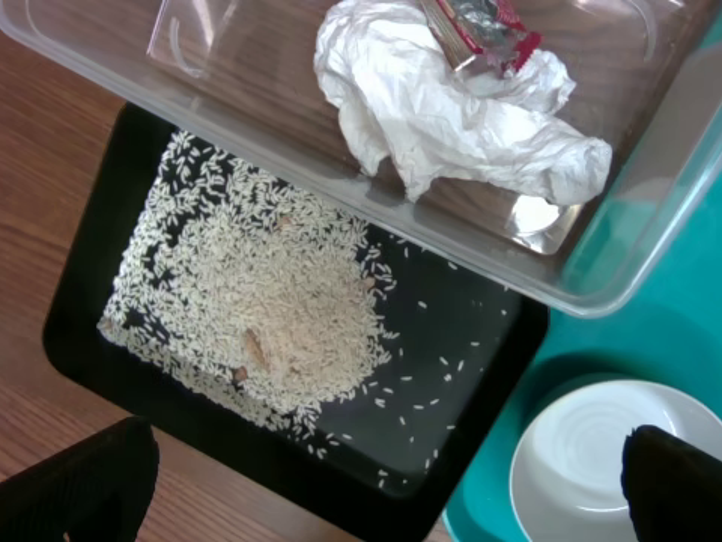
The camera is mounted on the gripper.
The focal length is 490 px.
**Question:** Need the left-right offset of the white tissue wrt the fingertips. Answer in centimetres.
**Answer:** 3.9 cm to the right or so.

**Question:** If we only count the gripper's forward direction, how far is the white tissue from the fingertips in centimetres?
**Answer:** 17.7 cm ahead.

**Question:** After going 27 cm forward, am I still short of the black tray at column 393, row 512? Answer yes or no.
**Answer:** No

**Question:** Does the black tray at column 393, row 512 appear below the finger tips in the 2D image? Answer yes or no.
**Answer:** Yes.

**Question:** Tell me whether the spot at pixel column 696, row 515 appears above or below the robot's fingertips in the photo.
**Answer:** In the photo, the spot at pixel column 696, row 515 is below the robot's fingertips.

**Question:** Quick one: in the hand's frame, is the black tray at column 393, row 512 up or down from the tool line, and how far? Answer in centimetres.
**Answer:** It's 21.4 cm down in the gripper's frame.

